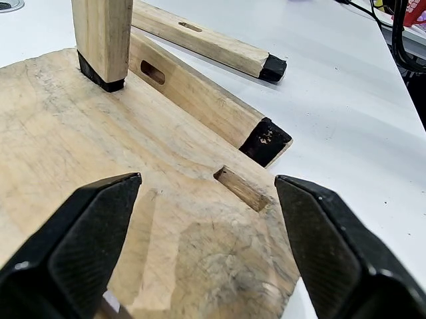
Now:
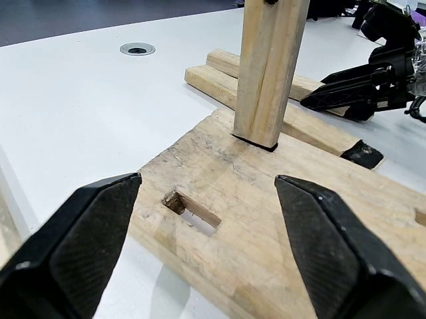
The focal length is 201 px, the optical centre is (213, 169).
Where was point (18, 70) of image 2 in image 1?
out of view
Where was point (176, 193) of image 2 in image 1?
hidden
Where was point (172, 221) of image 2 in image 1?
hidden
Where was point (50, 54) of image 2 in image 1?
out of view
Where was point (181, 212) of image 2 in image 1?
hidden
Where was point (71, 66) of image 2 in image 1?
out of view
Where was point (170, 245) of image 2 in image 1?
hidden
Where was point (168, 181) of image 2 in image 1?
hidden
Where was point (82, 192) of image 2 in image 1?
on the gripper
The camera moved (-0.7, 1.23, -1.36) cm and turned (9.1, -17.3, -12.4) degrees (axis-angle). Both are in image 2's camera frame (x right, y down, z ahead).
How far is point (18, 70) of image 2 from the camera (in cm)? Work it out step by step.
Same point in image 1: out of view, so can't triangulate
Depth ≈ 26.5 cm
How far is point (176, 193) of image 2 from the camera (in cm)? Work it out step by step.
Same point in image 1: hidden, so can't triangulate
Depth ≈ 13.9 cm
